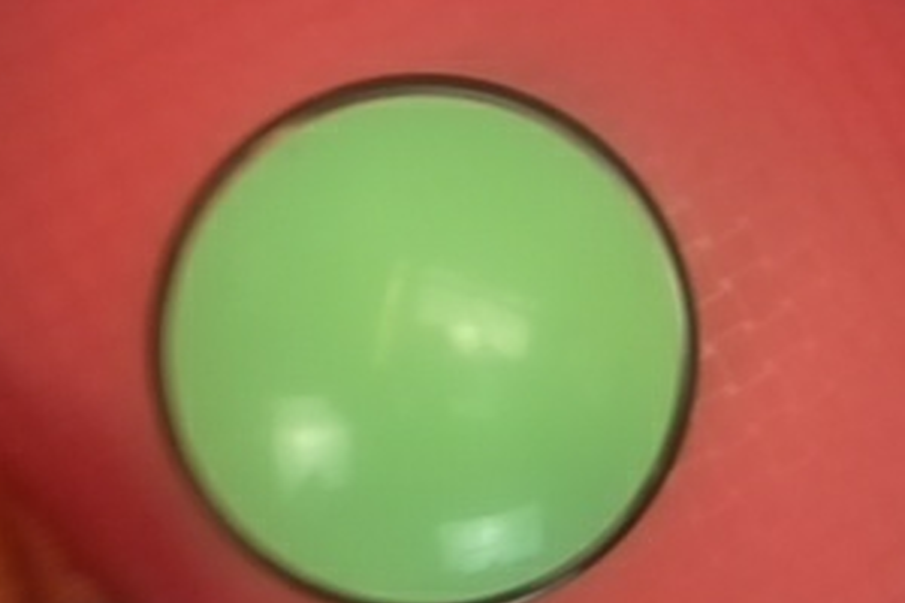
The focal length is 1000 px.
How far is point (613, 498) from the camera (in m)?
0.141
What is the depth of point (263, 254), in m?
0.134
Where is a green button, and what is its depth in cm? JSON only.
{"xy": [429, 324], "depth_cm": 13.6}
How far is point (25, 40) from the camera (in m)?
0.161
